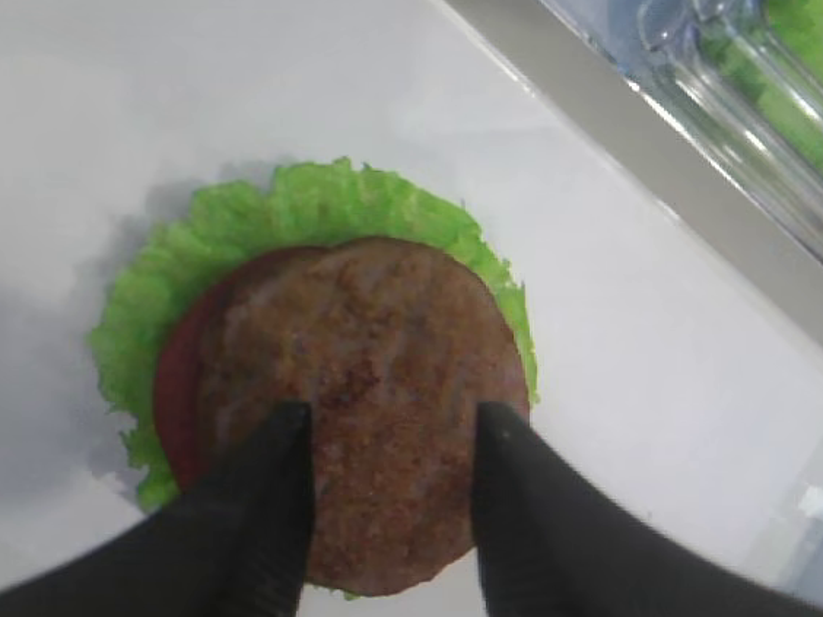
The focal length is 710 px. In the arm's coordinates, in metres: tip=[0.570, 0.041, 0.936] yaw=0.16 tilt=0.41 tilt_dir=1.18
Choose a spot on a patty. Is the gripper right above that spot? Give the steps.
Patty: at (381, 331)
Going straight down, the gripper lands at: (366, 423)
Offset right in the picture ≈ 0.003 m
Offset up in the picture ≈ 0.019 m
Picture right, in the arm's axes = (cos(yaw), sin(yaw)) = (cos(0.16), sin(0.16)) = (0.987, 0.159)
Picture up, in the arm's axes = (-sin(yaw), cos(yaw)) = (-0.159, 0.987)
Move = offset right · picture right + offset up · picture up = 0.003 · (0.987, 0.159) + 0.019 · (-0.159, 0.987) = (0.000, 0.019) m
New position = tip + move = (0.570, 0.041) + (0.000, 0.019) = (0.570, 0.060) m
Distance to move = √(0.000² + 0.019²) = 0.019 m
Lined up (within 0.02 m)? 0.019 < 0.02, so yes
